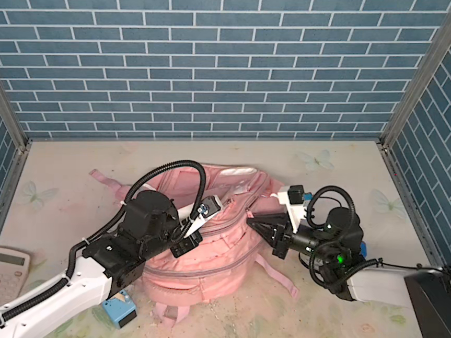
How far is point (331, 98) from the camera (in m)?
1.155
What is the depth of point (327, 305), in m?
0.899
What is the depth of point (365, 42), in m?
1.015
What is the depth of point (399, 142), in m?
1.240
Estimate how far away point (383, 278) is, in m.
0.598
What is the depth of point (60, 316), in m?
0.508
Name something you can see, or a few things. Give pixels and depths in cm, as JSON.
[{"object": "blue pencil sharpener with crank", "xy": [121, 309], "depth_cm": 82.6}]
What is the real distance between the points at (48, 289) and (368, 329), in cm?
71.6
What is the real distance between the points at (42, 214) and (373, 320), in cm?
88.1
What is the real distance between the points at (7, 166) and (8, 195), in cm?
11.2
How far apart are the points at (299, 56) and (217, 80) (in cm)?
23.1
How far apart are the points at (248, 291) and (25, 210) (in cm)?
64.7
